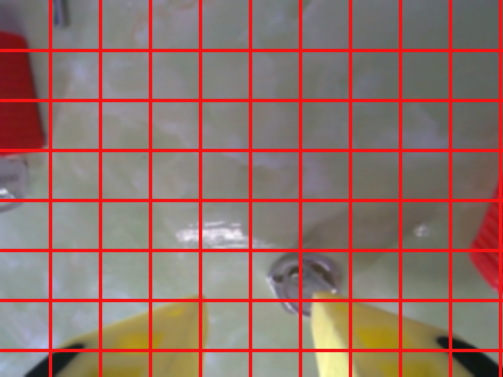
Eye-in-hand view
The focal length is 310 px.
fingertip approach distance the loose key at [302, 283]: 2.2 centimeters
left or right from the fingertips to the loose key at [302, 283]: Right
